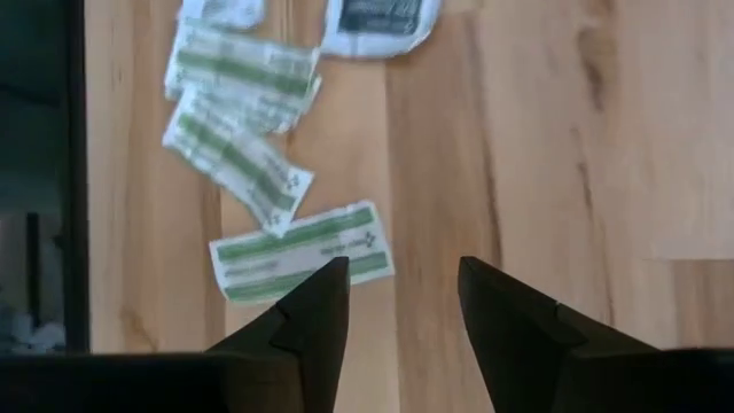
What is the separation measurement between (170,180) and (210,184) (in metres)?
0.027

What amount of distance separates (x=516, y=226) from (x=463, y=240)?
2.1 cm

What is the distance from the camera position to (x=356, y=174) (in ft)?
0.533

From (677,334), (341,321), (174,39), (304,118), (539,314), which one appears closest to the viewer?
(539,314)

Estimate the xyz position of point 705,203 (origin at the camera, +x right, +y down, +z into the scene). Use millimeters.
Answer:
(113, -1, 125)

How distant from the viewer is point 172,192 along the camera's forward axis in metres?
0.194

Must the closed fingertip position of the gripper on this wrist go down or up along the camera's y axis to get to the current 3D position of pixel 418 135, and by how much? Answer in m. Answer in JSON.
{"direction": "up", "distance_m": 0.048}

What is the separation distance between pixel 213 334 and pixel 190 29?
0.508 ft

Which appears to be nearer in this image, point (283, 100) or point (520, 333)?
point (520, 333)

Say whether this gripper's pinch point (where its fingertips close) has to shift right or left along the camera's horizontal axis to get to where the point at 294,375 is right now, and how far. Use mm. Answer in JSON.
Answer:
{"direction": "left", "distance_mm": 23}

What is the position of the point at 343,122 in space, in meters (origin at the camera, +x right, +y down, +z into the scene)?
(-0.014, -0.037, 0.165)

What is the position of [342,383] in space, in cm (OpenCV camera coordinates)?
(-1.4, 7.8, 16.3)

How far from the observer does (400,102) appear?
15.7cm

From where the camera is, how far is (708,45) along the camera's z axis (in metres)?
0.125

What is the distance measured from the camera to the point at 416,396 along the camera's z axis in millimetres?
153

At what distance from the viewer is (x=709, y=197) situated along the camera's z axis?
12.4 cm

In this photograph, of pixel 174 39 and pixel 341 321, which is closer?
pixel 341 321

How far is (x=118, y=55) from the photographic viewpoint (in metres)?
0.209

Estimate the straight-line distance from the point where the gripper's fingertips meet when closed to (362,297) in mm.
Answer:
58

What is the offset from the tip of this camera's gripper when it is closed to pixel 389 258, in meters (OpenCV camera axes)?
(-0.004, 0.004, 0.047)

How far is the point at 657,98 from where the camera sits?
130mm

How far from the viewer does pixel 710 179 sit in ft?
0.408

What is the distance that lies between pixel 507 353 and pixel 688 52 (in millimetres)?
127

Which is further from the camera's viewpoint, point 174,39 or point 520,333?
point 174,39

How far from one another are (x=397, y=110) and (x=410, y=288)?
0.075 m

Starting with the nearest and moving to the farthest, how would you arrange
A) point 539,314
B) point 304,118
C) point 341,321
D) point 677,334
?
point 539,314 → point 341,321 → point 677,334 → point 304,118
